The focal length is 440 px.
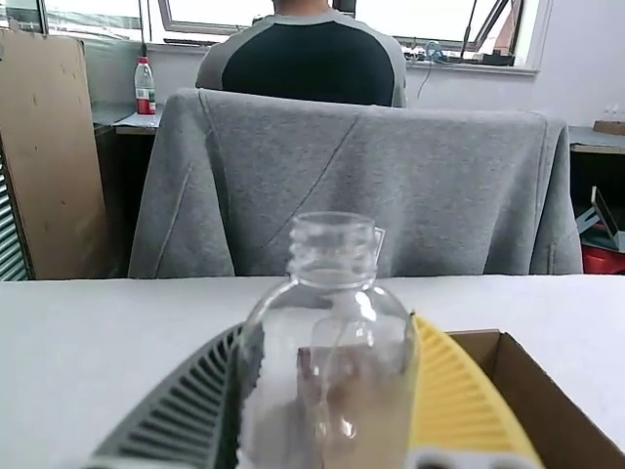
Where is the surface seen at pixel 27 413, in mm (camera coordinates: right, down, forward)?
(-189, 118, 291)

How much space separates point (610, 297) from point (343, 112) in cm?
36.0

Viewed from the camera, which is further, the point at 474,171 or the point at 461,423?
the point at 474,171

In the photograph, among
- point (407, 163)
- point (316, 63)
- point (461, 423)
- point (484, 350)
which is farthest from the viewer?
point (316, 63)

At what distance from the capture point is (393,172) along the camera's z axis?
456mm

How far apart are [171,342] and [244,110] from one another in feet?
0.748

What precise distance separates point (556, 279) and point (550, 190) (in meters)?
0.106

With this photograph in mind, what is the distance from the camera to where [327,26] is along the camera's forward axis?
0.738m

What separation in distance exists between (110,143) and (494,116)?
1.072 m

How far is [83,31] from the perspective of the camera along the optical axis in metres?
1.124

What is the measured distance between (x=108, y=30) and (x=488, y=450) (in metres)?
1.498

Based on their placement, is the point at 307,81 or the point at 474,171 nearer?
the point at 474,171

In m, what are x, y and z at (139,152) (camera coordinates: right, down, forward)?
(-0.535, -0.253, 1.352)

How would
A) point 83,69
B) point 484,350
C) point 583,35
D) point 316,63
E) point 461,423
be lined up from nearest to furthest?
point 461,423, point 484,350, point 316,63, point 83,69, point 583,35

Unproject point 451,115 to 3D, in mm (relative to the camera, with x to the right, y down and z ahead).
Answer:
(142, -123, 455)

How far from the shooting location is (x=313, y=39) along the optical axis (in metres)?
0.734

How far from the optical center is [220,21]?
1692 mm

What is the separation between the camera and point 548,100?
1.759 metres

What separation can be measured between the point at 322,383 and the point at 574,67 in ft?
6.711

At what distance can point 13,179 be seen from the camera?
2.588 feet

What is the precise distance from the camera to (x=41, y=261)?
875 mm

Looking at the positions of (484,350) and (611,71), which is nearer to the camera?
(484,350)

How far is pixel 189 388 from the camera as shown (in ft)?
0.304
